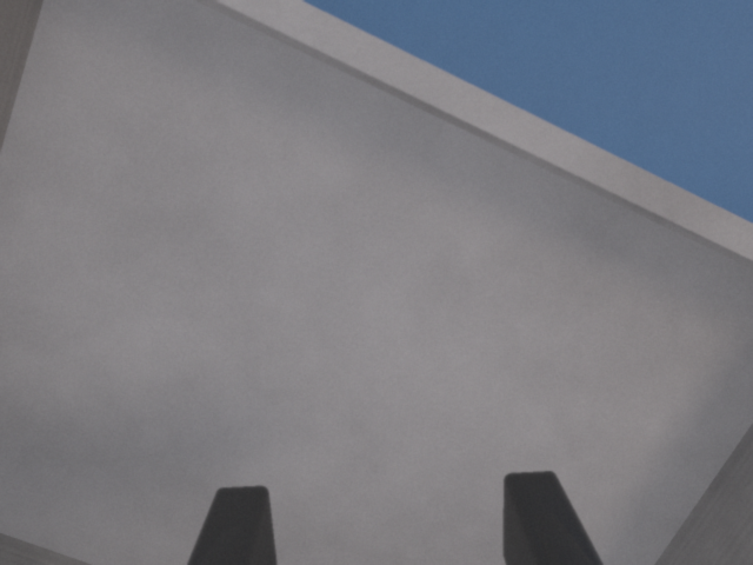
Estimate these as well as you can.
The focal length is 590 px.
- gripper-frame up/down to the tray at column 344, row 303: 2.5 centimetres up
- gripper move toward the surface at column 595, row 212: 6.0 centimetres right, 5.1 centimetres up, 6.4 centimetres forward
- fingers to the surface at column 745, row 423 forward along the gripper's axis: 6.4 centimetres
